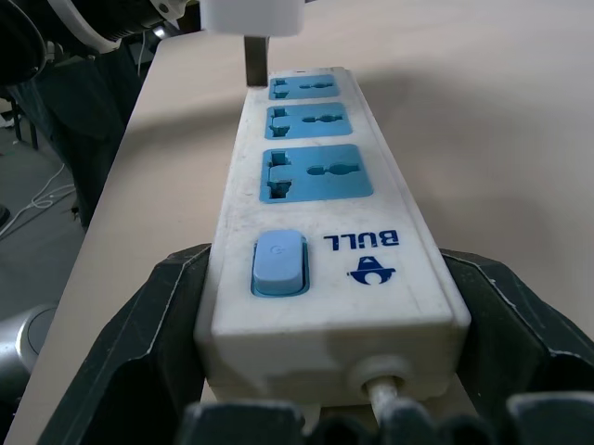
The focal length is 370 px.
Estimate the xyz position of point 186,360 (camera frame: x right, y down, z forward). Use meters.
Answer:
(-0.019, 0.025, 0.066)

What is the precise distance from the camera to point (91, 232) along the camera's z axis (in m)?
0.180

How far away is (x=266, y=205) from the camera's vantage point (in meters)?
0.098

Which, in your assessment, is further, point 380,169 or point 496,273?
point 380,169

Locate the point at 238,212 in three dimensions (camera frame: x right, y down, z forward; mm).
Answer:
(-14, -2, 97)

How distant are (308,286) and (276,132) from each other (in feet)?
0.251

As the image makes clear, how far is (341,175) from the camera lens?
108mm

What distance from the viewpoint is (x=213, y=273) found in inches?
3.17

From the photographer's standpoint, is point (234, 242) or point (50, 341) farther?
point (50, 341)

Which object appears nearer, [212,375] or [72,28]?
[212,375]

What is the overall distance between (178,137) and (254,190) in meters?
0.168

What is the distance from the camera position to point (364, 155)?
11.7 centimetres

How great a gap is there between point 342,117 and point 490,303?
9.4 cm

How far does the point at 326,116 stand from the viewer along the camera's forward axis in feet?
0.462

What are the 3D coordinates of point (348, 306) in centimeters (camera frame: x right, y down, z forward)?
(1.1, 1.7, 7.2)

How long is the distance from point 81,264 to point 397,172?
139mm

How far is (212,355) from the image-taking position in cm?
7.1

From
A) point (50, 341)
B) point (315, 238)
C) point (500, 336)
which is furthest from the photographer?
point (50, 341)

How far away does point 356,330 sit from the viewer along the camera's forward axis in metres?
0.069

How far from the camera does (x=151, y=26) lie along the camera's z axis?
23.9 centimetres

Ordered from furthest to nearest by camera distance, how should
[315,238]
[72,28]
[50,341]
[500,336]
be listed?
[72,28] > [50,341] > [315,238] > [500,336]

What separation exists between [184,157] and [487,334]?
200 mm
